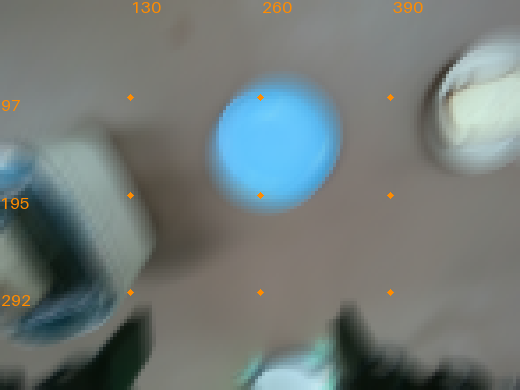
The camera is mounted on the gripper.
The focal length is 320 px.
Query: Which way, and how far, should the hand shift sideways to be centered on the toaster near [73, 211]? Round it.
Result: 0.21 meters to the left
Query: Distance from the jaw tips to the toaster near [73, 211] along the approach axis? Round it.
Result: about 0.21 meters
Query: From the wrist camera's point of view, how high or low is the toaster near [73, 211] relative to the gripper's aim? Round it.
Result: 0.03 meters up
